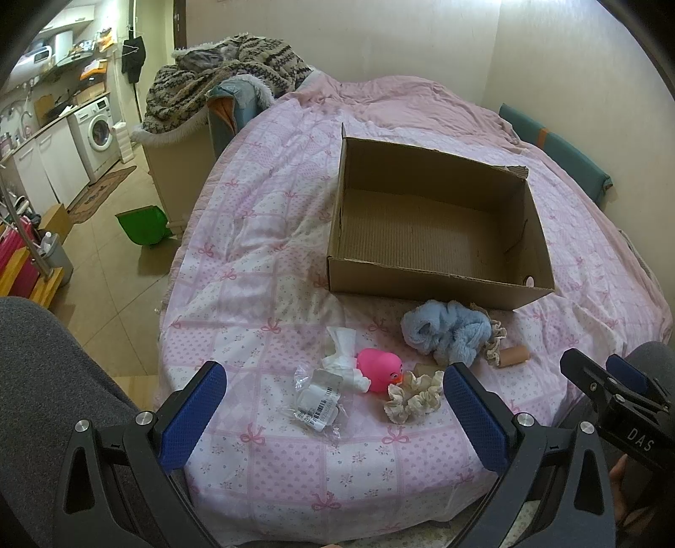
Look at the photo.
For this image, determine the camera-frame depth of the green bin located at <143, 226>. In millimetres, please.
Somewhere near 896 mm.
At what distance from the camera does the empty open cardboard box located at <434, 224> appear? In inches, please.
14.8 in from the camera.
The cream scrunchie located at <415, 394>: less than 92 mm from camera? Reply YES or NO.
NO
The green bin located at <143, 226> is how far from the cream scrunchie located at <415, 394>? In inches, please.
Somewhere around 47.0 in.
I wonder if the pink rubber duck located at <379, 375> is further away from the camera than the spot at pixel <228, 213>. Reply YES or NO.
NO
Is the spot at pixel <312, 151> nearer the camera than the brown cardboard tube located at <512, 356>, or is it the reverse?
It's the brown cardboard tube located at <512, 356>.
